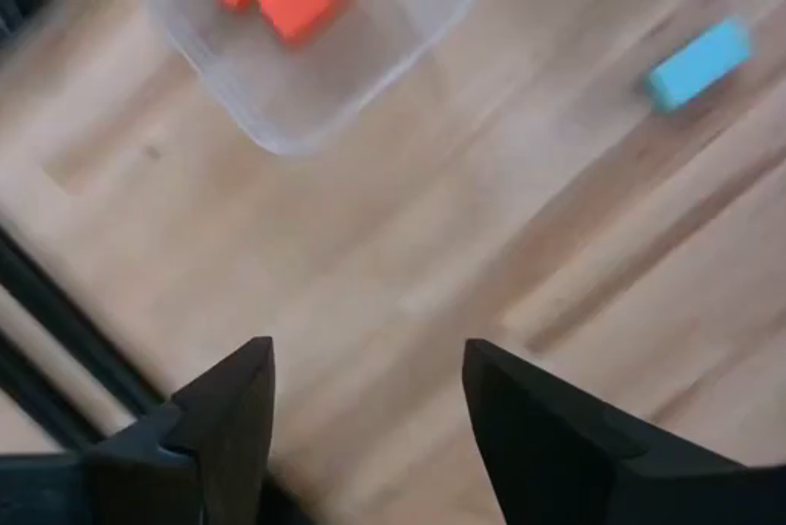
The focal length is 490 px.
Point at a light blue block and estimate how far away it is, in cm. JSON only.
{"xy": [715, 54], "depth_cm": 31.3}
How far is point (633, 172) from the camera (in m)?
0.340
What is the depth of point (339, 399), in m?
0.364
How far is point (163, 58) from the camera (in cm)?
32.5
